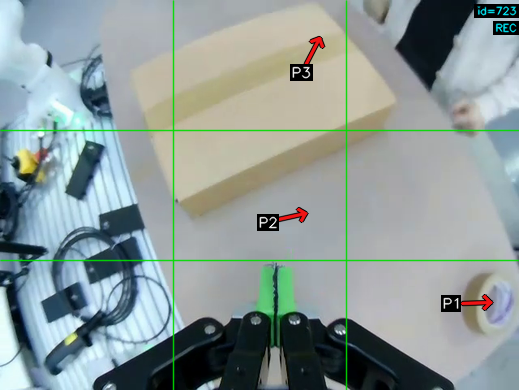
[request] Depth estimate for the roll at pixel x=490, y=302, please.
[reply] 0.397 m.
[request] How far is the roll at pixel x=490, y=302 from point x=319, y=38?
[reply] 0.554 m.
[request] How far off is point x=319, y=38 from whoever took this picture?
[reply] 0.414 m.
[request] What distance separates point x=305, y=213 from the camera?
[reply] 0.457 m.
